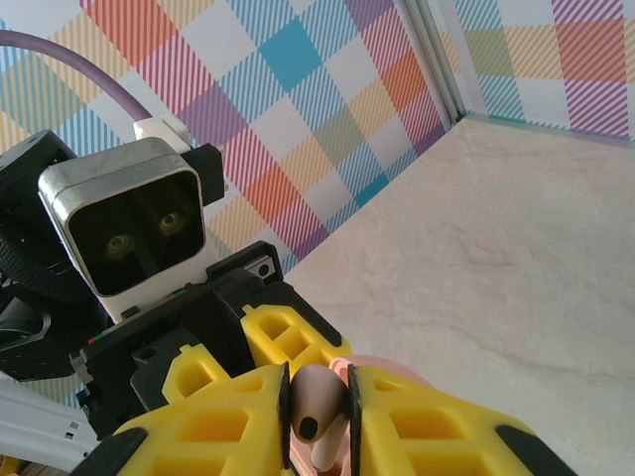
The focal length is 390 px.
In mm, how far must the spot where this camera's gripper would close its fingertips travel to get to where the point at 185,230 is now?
75

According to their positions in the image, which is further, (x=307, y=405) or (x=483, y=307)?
(x=483, y=307)

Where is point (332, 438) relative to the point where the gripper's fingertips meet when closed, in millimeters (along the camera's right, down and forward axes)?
(3, 13, 1)

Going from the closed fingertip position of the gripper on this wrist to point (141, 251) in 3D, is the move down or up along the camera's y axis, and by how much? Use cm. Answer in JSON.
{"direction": "up", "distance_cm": 3.1}

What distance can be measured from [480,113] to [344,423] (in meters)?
0.839

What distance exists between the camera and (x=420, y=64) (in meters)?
0.781

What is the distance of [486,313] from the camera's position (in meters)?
0.486

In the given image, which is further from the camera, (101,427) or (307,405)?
(101,427)

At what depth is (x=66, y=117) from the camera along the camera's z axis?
56.2 cm

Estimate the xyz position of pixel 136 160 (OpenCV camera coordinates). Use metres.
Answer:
(-0.055, -0.025, 0.120)

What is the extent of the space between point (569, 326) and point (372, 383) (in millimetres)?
444

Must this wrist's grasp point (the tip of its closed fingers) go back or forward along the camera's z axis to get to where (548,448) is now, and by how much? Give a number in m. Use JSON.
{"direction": "back", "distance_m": 0.037}

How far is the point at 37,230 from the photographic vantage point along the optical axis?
7.72 inches

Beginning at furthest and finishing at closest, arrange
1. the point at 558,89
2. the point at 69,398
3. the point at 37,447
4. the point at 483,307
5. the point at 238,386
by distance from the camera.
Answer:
the point at 69,398 > the point at 558,89 > the point at 483,307 > the point at 37,447 > the point at 238,386

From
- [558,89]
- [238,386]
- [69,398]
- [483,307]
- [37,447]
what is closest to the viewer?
[238,386]

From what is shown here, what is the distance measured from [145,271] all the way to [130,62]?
0.553 m

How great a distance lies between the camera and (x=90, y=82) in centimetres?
55.8

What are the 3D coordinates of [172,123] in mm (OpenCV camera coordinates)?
(-57, -47, 156)

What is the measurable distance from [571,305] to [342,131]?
0.493 meters

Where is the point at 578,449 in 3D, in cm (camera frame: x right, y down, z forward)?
(24.2, 19.1, 35.1)

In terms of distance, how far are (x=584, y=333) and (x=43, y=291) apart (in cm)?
48.5

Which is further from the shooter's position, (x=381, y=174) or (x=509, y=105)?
(x=381, y=174)

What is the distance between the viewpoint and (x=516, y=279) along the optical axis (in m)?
0.496

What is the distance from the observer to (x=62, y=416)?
40.4 cm

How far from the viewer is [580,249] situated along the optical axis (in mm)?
477

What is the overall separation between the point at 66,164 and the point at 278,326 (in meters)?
0.089

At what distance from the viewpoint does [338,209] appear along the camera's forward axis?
0.831 meters
